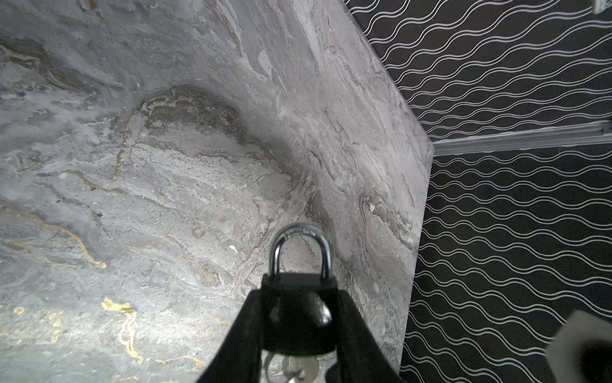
Q: Can you work out the 3D position of the silver shackle relative to the camera? Please use x forward, y left, z up and give the numbers in inches.
A: (3.4, 0.1, -0.7)
Q: Relative to the camera, where is the black padlock? Axes are x forward, y left, z up; units are inches.
A: (3.2, 0.0, -1.7)
